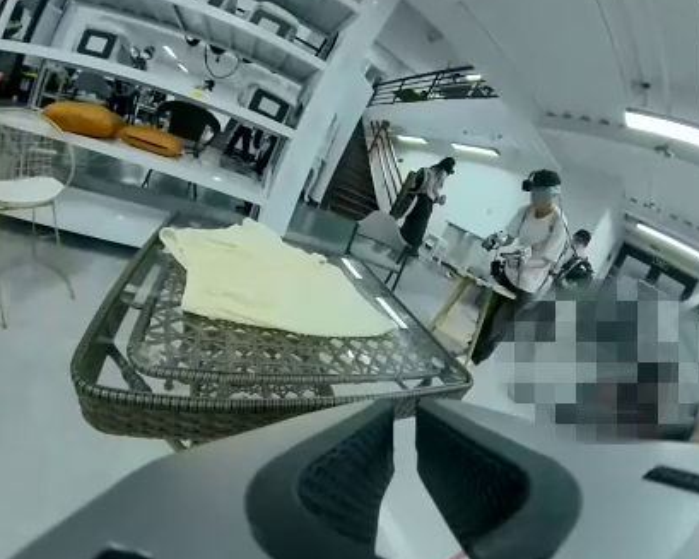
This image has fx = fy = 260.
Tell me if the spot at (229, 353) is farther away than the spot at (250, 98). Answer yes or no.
no

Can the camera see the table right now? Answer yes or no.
yes

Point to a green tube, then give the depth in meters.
no green tube in view

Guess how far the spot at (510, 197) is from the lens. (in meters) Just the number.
3.81

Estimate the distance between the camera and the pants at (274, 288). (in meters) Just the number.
0.50

